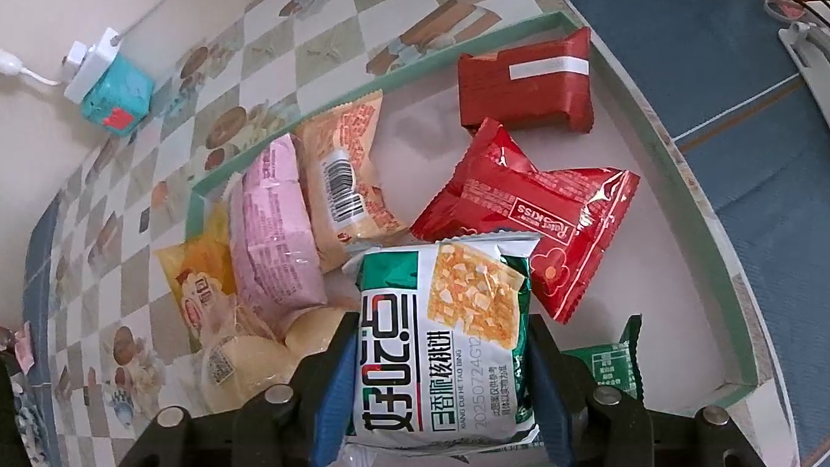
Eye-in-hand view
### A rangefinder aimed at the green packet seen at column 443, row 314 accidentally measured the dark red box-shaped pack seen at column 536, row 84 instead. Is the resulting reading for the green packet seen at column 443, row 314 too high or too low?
too high

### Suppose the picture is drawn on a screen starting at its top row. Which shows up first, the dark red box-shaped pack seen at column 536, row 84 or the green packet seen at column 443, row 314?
the dark red box-shaped pack

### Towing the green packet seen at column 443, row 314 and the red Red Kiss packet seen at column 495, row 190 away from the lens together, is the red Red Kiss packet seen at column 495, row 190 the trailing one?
no

